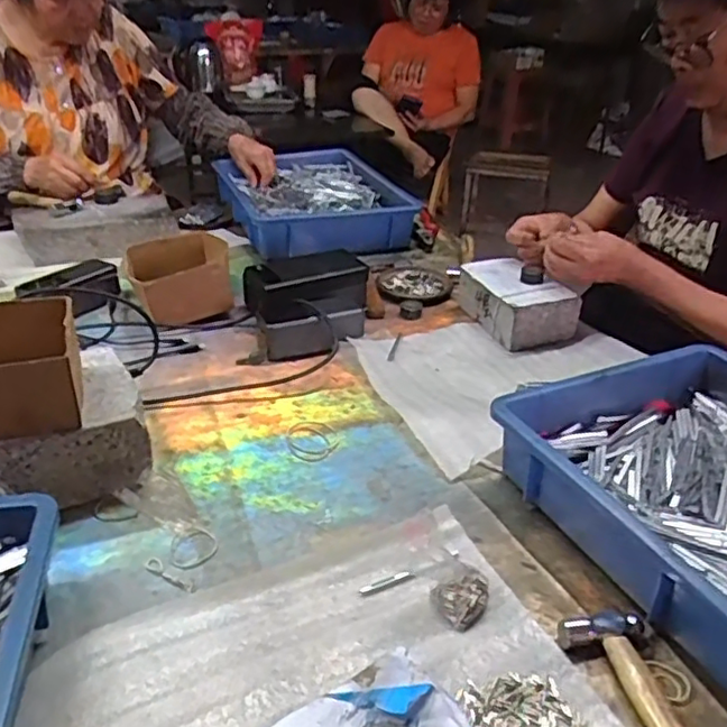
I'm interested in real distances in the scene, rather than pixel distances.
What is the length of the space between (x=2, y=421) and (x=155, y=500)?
5.40 inches

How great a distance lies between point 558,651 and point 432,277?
62.2 cm

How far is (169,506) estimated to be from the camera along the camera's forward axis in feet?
1.95

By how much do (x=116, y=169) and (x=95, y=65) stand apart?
0.603 ft

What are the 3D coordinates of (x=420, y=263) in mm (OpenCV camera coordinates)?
(88, -156, 1078)

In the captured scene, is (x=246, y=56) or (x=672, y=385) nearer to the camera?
(x=672, y=385)

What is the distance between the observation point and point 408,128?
85.02 inches

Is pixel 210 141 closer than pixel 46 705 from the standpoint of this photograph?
No

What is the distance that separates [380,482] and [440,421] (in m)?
0.10

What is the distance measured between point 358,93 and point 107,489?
1658 millimetres

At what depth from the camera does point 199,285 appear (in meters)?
0.87

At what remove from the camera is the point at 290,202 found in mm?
1212

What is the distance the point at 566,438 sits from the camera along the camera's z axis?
66.1cm

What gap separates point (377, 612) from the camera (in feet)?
1.69

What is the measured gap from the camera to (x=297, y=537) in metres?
0.59

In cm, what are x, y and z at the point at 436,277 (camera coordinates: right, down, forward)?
(10.8, -12.6, 101.9)

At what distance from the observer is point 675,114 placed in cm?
82.3

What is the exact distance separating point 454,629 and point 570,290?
0.49 m

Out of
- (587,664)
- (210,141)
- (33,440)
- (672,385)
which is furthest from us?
(210,141)

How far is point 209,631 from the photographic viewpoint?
485 mm

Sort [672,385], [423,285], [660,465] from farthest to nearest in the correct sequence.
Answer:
[423,285] > [672,385] > [660,465]

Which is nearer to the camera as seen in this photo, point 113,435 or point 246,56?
point 113,435

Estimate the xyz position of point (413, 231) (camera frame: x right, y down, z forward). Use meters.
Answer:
(0.082, -0.217, 1.139)
